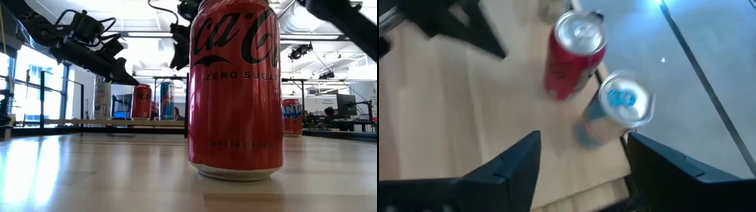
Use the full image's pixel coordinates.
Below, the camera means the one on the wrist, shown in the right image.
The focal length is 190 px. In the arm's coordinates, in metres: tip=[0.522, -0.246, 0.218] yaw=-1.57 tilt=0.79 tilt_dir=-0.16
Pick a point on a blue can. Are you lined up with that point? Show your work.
Blue can: at (623, 103)
Spot straight below the gripper: (558, 168)
Gap right in the image ≈ 0.040 m
Gap up in the image ≈ 0.042 m
Image right, in the arm's axes = (cos(yaw), sin(yaw)) = (cos(-1.57), sin(-1.57)) = (0.001, -1.000)
Image up, in the arm's axes = (-sin(yaw), cos(yaw)) = (1.000, 0.001)
Move = gap right × image right + gap up × image up = 0.040 × (0.001, -1.000) + 0.042 × (1.000, 0.001) = (0.042, -0.040) m
Target = tip + move = (0.522, -0.246) + (0.042, -0.040) = (0.564, -0.286) m
Length of the move = √(0.042² + (-0.040)²) = 0.058 m
Lined up (within 0.02 m)? 0.058 ≥ 0.02, so no
